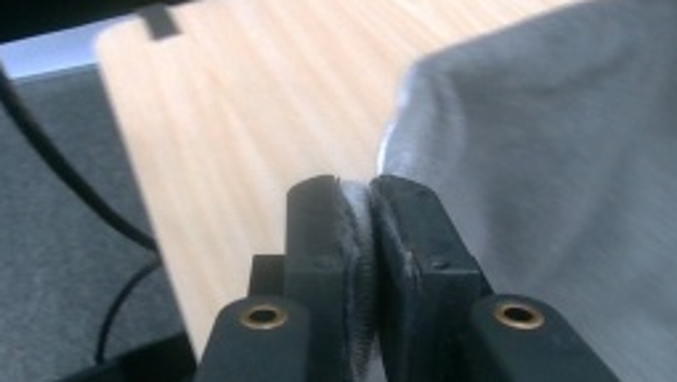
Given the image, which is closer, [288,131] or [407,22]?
[288,131]

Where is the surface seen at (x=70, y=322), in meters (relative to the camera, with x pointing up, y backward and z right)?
(-0.224, -0.958, -0.458)

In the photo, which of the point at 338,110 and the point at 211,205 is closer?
the point at 211,205

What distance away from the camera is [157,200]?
1.056 ft

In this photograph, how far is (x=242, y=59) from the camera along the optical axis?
15.74 inches

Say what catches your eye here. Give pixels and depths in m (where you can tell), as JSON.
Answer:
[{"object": "floor", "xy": [6, 210], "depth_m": 1.103}, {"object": "thin grey cloth", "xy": [641, 171]}]

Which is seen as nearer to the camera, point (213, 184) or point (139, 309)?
point (213, 184)

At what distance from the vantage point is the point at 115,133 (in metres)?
1.226

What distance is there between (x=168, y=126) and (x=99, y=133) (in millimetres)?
965

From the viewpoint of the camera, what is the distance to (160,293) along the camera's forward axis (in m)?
0.995

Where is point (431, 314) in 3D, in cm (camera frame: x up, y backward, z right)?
(-1.7, -8.1, 1.3)

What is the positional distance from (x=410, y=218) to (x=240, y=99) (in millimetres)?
298

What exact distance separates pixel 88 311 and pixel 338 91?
0.780 m

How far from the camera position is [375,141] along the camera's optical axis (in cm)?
35.2

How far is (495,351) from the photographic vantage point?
6.8 cm

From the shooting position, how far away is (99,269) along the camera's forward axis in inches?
40.24

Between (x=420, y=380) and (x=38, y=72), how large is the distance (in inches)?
57.66

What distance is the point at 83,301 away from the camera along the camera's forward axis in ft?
3.229
